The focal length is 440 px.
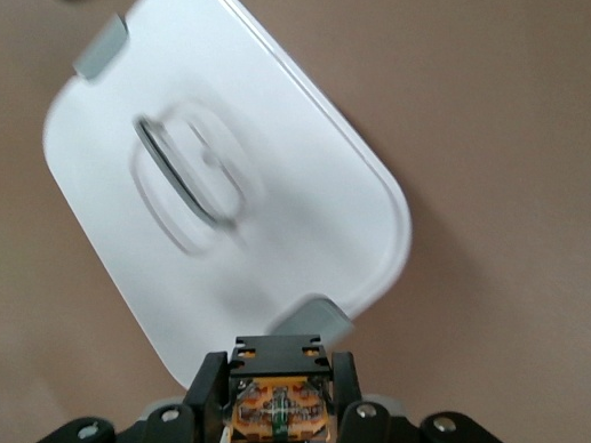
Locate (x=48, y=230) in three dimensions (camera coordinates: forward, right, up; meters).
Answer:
(0.633, -0.349, -0.012)

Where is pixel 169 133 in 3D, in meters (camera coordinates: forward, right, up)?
(0.374, -0.106, 0.075)

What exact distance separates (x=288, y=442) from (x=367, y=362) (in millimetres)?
324

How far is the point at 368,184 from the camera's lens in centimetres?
30.6

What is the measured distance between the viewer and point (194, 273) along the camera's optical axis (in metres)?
0.354

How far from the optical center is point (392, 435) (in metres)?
0.113

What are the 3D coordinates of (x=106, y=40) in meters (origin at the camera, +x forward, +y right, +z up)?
(0.397, -0.169, 0.163)

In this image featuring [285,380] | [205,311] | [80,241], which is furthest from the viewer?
[80,241]

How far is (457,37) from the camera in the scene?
0.436m

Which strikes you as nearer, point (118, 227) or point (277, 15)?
point (118, 227)

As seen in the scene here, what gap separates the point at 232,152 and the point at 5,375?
55.1 centimetres

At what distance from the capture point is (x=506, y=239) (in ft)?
1.344

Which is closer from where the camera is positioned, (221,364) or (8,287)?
(221,364)

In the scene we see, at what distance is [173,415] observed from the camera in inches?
4.60

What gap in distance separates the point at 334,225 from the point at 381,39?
0.843ft

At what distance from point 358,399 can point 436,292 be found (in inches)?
12.99

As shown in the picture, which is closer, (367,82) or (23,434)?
(367,82)

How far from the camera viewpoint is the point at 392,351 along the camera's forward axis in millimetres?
444

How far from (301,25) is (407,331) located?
35.6cm

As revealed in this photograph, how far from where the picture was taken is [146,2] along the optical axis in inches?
15.31

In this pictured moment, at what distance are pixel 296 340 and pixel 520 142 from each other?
1.122 ft

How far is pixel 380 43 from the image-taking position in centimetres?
46.5

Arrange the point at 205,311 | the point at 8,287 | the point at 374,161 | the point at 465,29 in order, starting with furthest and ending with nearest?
the point at 8,287
the point at 465,29
the point at 205,311
the point at 374,161
